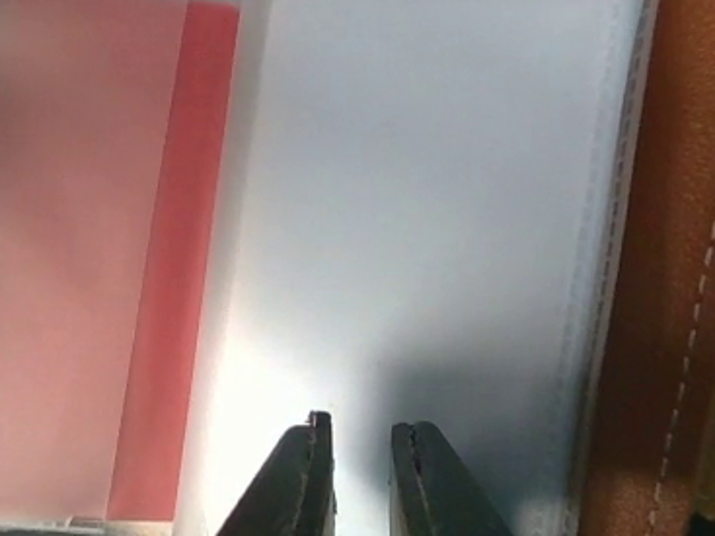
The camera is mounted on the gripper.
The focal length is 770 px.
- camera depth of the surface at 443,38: 8.9 cm
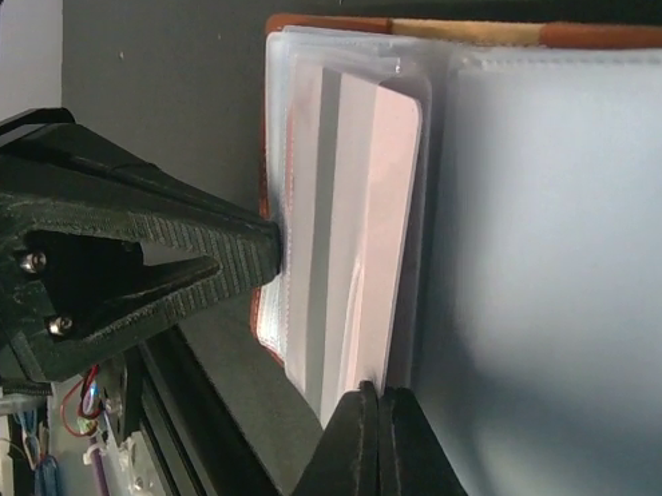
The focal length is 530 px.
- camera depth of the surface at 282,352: 15.5 cm
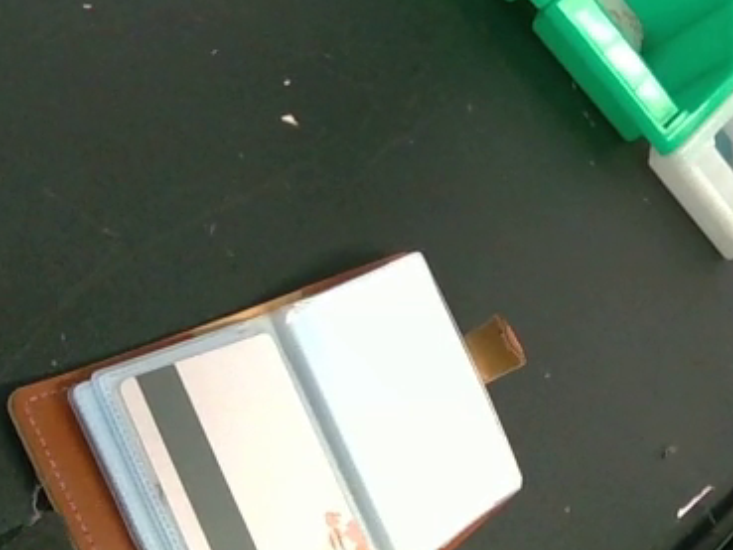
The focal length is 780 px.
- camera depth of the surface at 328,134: 31.8 cm
